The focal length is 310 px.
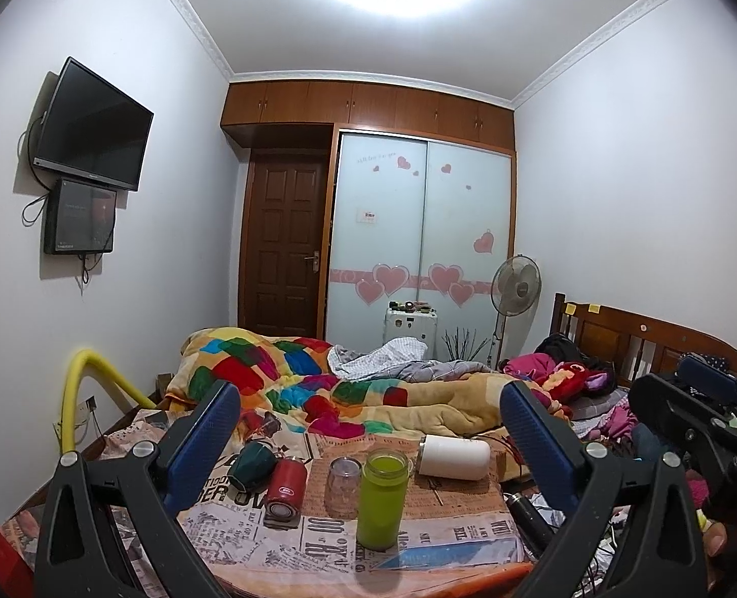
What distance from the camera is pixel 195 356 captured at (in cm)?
97.5

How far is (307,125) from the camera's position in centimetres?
222.1

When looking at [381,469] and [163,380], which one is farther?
[163,380]

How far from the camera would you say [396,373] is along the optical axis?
111.3 centimetres

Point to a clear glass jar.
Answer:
[343,485]

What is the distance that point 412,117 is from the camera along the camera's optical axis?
7.221ft

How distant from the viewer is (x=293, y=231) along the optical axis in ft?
9.54

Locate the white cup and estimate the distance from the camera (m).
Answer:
(455, 456), 0.504 m

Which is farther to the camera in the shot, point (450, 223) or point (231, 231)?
point (231, 231)

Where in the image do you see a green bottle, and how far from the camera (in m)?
(381, 498), 0.332 m

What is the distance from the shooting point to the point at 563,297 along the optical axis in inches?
63.48

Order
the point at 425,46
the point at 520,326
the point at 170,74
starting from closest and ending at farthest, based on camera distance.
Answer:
1. the point at 170,74
2. the point at 425,46
3. the point at 520,326

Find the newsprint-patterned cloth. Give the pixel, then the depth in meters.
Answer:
(421, 531), 0.394 meters

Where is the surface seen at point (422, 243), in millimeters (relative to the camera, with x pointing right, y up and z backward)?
(423, 433, -2376)

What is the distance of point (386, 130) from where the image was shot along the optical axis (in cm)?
220.5

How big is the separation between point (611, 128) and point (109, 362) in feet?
9.28

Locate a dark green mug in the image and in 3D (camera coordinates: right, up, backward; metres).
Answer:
[251, 463], at (-0.203, -0.285, -0.460)

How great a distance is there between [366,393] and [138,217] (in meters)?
1.49

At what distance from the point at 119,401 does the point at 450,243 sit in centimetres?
248.9

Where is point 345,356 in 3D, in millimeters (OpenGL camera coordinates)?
(-97, -245, -1320)

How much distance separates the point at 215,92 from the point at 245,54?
38.8cm

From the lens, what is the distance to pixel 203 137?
6.166ft

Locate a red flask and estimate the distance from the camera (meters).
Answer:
(285, 488), 0.416 meters
